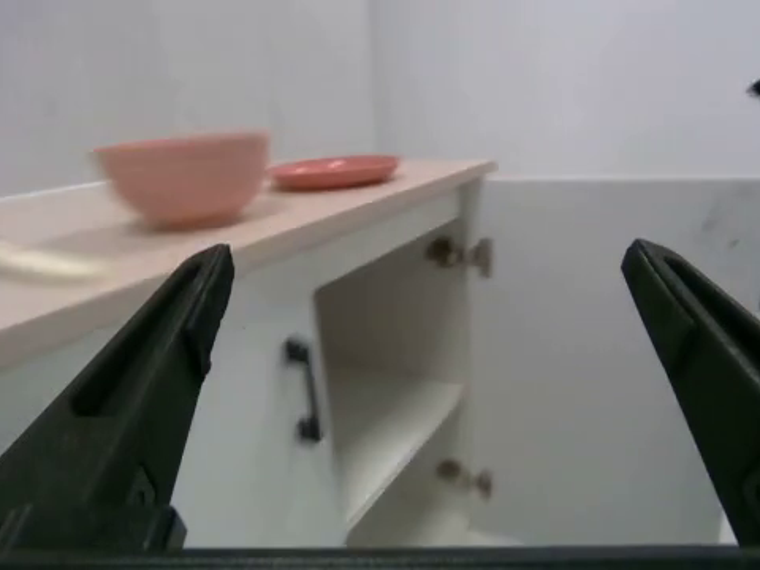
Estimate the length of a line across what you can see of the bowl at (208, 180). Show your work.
Actual size ≈ 12.4 cm
Edges: (114, 190), (263, 175)
Apparent size = √((263 − 114)² + (190 − 175)²) = 150 px
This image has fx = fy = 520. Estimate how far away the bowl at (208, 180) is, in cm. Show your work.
Distance from the camera = focal length × actual size / apparent size = 520 × 12.4 / 150 = 43.0 cm
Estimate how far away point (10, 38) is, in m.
0.778
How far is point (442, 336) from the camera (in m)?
0.878
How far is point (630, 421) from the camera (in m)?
0.795
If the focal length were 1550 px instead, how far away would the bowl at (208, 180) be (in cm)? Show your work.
Distance from the camera = focal length × actual size / apparent size = 1550 × 12.4 / 150 = 128.1 cm
